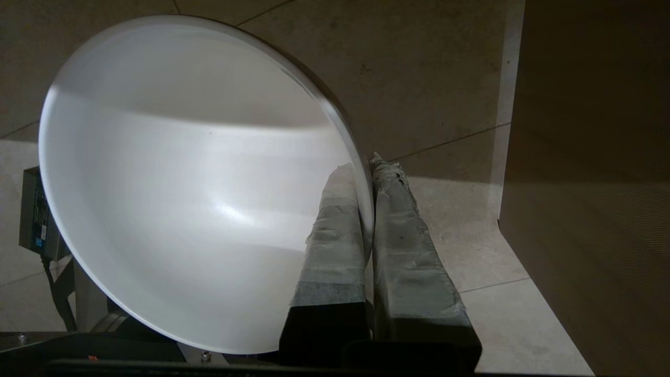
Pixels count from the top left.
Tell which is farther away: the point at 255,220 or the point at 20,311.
the point at 20,311
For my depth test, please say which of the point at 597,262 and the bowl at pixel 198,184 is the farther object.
the point at 597,262
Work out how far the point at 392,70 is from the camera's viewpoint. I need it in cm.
about 62.1 cm
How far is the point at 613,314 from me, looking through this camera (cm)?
about 31.6 cm
